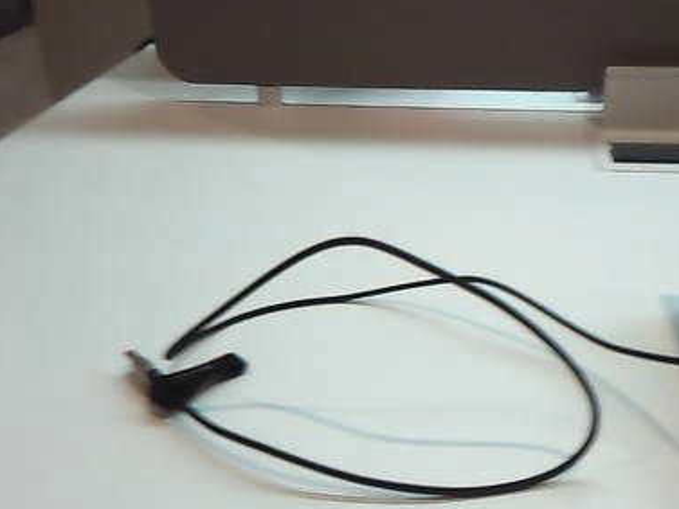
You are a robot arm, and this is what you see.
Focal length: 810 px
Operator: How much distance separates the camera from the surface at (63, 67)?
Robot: 2253 millimetres
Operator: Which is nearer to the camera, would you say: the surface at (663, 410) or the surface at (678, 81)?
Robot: the surface at (663, 410)
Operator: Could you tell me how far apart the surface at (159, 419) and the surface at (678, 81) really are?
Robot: 554 millimetres
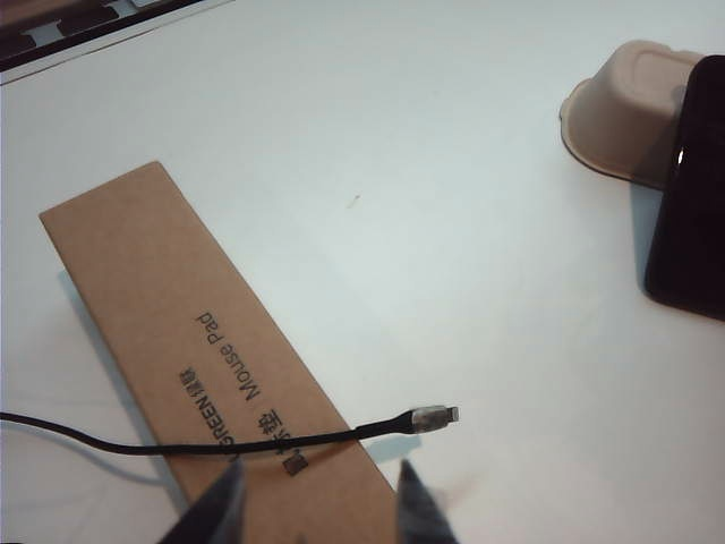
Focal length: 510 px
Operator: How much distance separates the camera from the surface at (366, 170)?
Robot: 379 millimetres
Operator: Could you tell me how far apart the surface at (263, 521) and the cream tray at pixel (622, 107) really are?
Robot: 343 millimetres
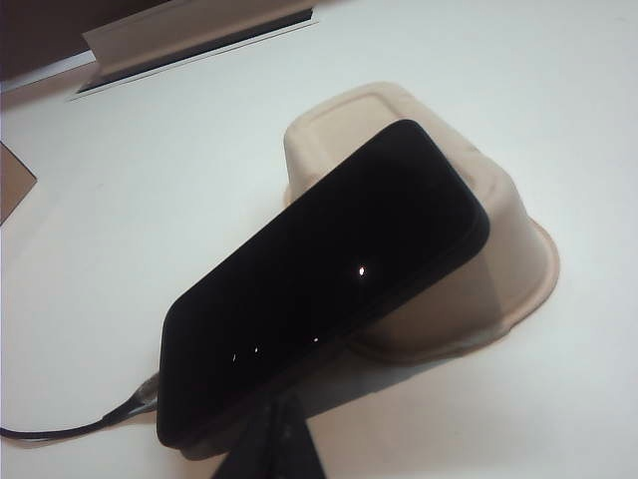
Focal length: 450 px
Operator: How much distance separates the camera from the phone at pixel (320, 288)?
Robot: 178 millimetres
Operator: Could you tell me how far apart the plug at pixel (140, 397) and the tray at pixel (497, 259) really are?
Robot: 182 millimetres
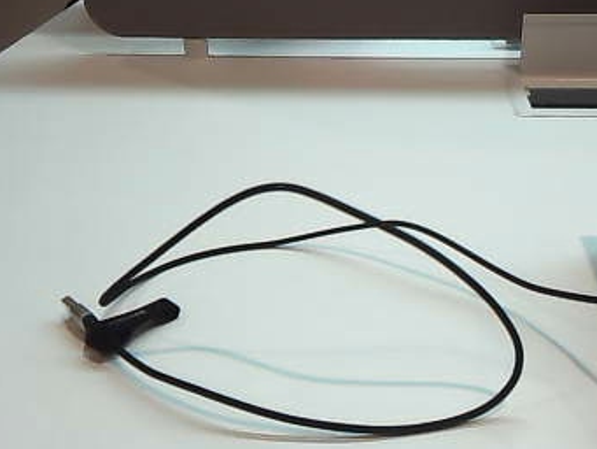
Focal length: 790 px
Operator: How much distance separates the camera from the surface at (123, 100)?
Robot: 715 millimetres
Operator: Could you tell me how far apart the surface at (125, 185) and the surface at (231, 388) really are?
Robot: 239 millimetres
